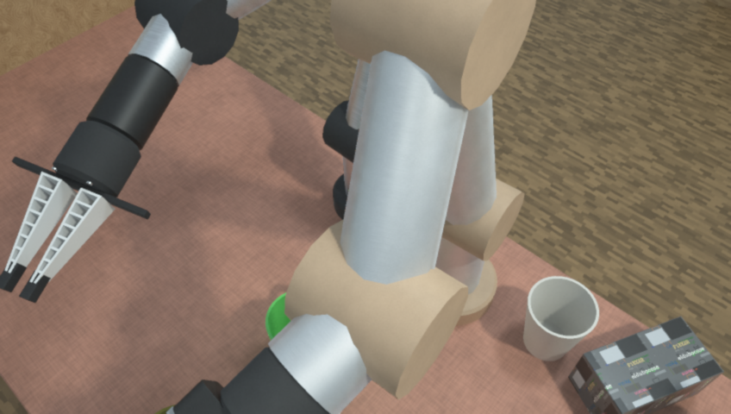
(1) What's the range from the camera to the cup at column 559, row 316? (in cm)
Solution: Looks like 73.3 centimetres.
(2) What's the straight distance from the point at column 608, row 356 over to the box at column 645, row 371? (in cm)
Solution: The distance is about 4.0 centimetres.
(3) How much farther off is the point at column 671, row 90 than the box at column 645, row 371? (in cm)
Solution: About 149.4 centimetres.
